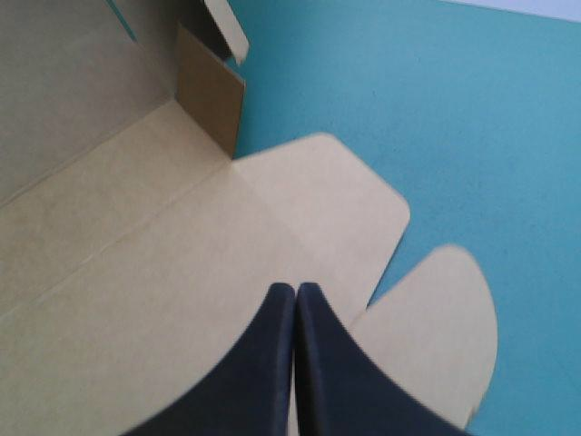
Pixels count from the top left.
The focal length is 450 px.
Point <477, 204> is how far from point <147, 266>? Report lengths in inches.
12.2in
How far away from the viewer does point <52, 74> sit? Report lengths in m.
0.426m
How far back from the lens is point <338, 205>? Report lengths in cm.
42.8cm
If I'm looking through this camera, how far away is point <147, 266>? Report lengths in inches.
14.9in
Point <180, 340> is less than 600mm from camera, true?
Yes
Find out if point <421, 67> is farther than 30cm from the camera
Yes
